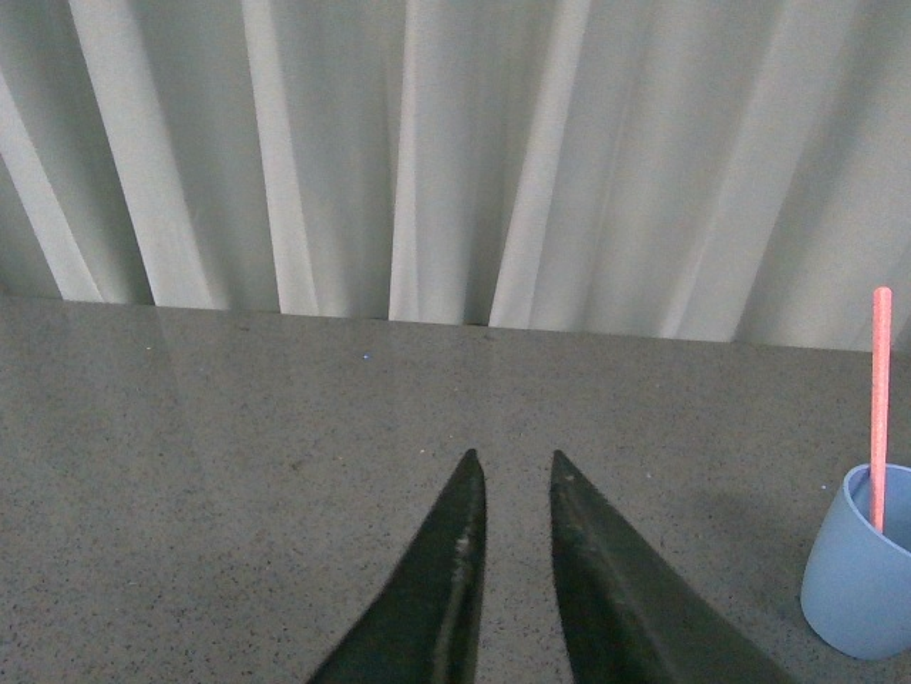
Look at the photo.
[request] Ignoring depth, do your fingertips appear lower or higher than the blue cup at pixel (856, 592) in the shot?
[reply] higher
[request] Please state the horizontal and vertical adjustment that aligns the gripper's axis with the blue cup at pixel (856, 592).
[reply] right by 22.1 cm, then down by 21.1 cm
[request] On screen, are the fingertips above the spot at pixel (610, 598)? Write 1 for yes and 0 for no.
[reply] 1
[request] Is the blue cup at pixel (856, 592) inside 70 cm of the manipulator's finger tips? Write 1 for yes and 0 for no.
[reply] 1
